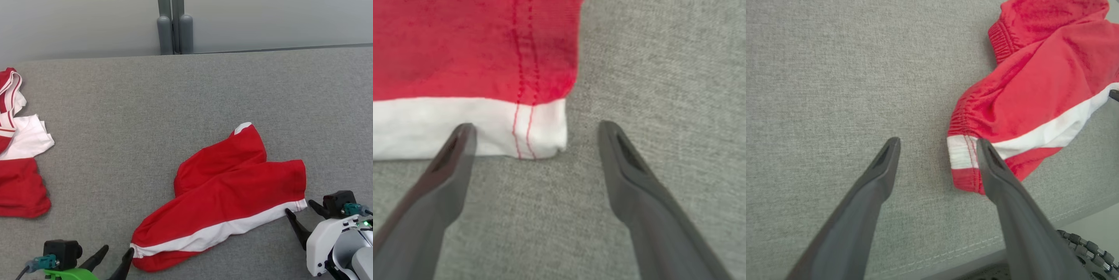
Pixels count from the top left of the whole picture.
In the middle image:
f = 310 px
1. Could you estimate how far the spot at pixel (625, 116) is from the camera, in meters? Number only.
0.111
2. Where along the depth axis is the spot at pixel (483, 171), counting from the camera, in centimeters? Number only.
10.5
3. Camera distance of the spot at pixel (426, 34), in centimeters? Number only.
7.9
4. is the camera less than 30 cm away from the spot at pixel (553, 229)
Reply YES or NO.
YES
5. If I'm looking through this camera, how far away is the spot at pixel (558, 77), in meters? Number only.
0.088
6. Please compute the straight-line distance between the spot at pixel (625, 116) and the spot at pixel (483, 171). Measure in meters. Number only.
0.053
